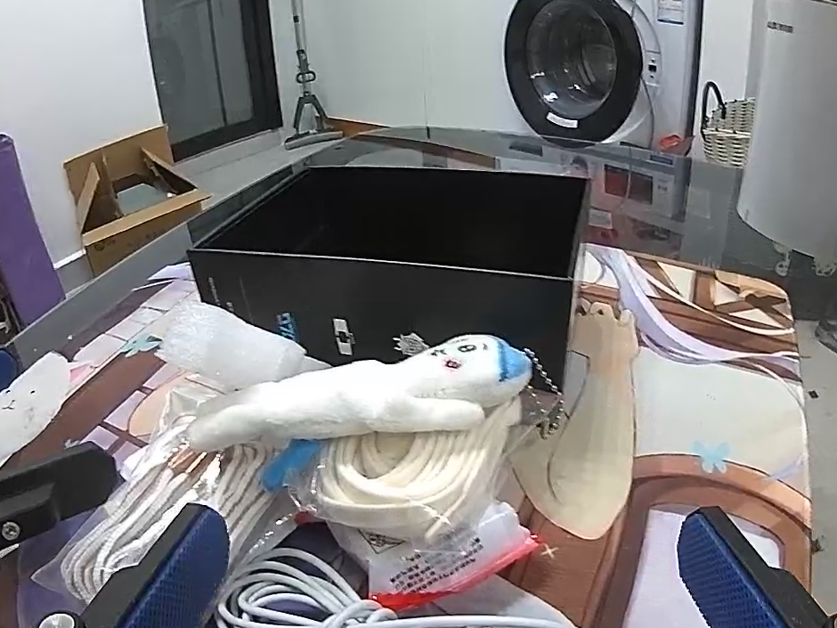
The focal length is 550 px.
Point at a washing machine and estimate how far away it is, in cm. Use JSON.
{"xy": [598, 45], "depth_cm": 131.7}
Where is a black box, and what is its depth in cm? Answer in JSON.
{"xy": [346, 263], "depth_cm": 21.3}
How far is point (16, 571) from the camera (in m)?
0.170
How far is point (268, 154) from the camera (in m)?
2.242
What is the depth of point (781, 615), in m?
0.068
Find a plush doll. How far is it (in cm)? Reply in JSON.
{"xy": [440, 387], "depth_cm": 17.6}
